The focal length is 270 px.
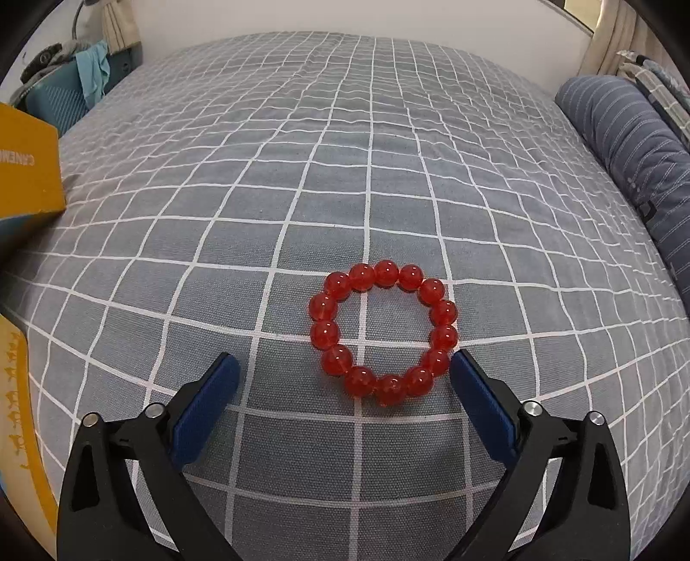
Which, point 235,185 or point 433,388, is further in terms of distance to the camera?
point 235,185

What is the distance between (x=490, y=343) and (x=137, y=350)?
18.4 centimetres

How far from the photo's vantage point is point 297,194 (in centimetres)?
17.6

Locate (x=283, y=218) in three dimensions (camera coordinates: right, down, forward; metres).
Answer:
(-0.038, -0.041, 0.161)

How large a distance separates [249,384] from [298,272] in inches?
2.48

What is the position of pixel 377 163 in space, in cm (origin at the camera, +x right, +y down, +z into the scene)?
(2.9, -10.2, 20.9)

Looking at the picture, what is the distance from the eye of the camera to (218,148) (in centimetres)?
21.5

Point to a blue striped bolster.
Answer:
[634, 143]

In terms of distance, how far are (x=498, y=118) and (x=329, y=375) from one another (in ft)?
1.675

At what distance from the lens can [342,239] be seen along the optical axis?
0.155 meters

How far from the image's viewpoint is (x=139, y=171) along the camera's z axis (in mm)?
196

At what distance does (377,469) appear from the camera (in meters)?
0.087

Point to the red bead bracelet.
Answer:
(383,339)

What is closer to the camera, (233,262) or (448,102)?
(233,262)

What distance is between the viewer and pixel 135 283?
0.124m

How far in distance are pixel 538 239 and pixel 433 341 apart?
0.489 feet

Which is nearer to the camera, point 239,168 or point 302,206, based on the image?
point 302,206

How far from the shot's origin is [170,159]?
0.207 m

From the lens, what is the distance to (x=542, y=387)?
106 mm
